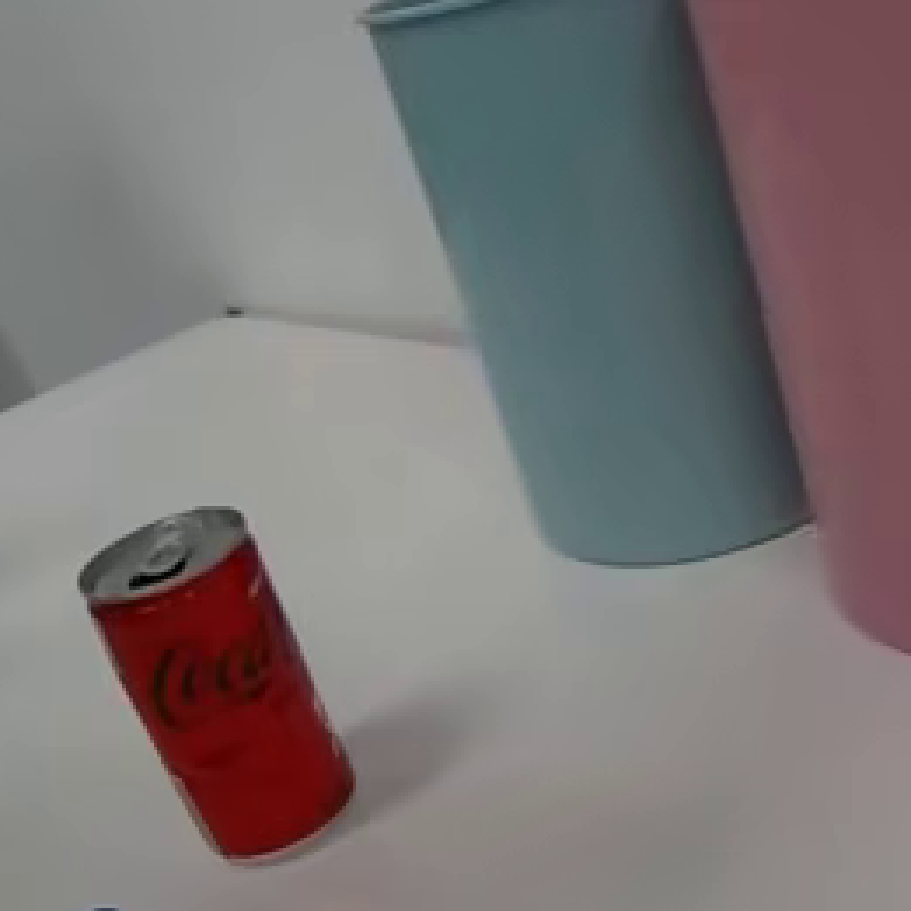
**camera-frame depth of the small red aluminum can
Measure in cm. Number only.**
39.7

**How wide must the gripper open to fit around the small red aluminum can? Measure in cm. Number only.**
4.9

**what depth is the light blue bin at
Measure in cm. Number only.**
46.8

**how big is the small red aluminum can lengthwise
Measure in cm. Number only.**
10.9

